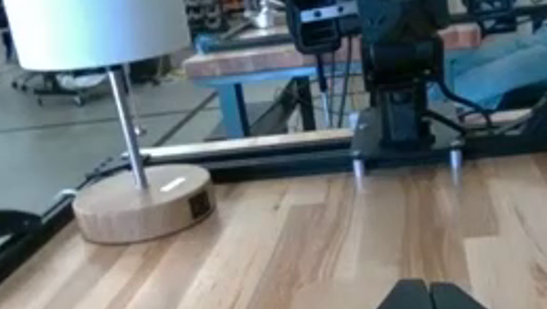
1. Does the gap between the lens and the spot at 150,286 exceed 20 cm?
Yes.
2. Where along the depth axis is the spot at 537,177, counting from the camera (centimeters)?
65.7 cm.
3. Determine whether the spot at 533,268 is located at a distance greater than 20 cm from the camera.
Yes.
4. Quick one: the spot at 535,284 or the spot at 228,110, which is farther out from the camera?
The spot at 228,110.
5. How far into the scene is the spot at 209,251, counting from the camera (centimeters)?
62.8 cm.
6. So how far is the spot at 209,251 from the spot at 34,179 (centimeters)?
348.2 cm.
7. What's the range from the camera to the spot at 34,179 (centimeters)?
388.9 cm.
